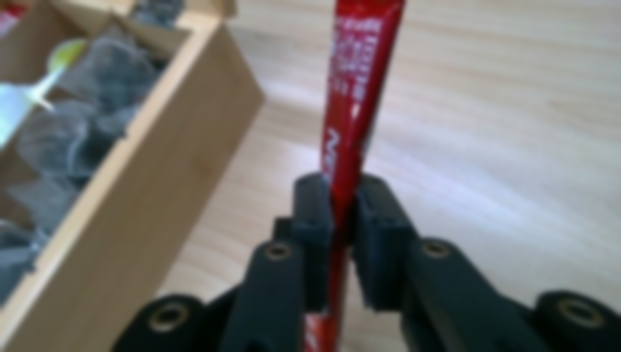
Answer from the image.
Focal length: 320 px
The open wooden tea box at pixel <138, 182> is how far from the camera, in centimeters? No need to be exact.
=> 16 cm
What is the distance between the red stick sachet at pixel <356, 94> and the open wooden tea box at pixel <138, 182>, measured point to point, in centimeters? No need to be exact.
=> 13 cm
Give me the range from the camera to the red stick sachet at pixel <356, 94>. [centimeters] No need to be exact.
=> 8 cm
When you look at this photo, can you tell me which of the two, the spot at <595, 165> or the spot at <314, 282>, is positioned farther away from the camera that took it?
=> the spot at <595, 165>
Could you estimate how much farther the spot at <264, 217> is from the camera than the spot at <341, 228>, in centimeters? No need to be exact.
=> 11 cm
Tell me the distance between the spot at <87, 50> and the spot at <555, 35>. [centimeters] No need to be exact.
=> 29 cm
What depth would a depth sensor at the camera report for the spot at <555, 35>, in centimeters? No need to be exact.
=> 21 cm
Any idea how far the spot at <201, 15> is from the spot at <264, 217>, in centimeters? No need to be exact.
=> 12 cm
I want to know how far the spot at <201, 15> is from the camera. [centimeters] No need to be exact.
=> 18 cm
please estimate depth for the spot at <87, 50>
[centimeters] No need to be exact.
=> 18 cm
